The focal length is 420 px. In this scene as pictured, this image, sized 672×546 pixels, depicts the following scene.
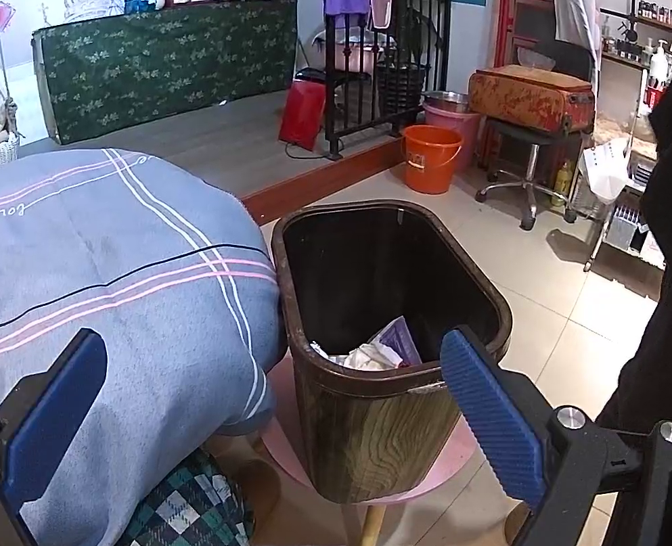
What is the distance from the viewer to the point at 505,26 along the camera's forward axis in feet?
5.68

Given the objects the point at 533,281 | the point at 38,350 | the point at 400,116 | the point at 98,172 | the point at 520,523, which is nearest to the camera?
the point at 38,350

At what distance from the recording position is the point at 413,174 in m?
1.90

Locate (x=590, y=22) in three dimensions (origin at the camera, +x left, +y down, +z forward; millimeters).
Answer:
(-1186, -1035, 1354)

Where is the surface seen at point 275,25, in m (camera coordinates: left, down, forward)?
(0.407, -1.824, 2.682)

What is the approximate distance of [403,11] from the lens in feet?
6.33

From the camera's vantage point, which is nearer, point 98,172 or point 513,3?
point 98,172

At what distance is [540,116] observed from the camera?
141.1 centimetres

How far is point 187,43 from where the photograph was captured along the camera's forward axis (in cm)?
229.7

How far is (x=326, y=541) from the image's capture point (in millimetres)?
708

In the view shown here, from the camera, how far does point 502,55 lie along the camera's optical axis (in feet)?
5.98

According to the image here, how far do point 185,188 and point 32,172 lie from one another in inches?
12.47

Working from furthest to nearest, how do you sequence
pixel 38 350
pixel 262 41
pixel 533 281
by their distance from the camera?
pixel 262 41 > pixel 533 281 > pixel 38 350

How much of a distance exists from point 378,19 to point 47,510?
1976 millimetres

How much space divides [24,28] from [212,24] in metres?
1.32

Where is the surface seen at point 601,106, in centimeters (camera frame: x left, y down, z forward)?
(-139.2, -77.4, 169.2)

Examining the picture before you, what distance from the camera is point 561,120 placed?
53.13 inches

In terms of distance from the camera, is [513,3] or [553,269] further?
[513,3]

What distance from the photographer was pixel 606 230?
132.5 centimetres

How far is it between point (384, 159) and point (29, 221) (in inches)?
72.50

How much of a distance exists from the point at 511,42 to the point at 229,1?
189.9cm

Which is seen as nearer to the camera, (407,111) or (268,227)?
(268,227)

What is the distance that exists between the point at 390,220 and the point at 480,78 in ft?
4.52
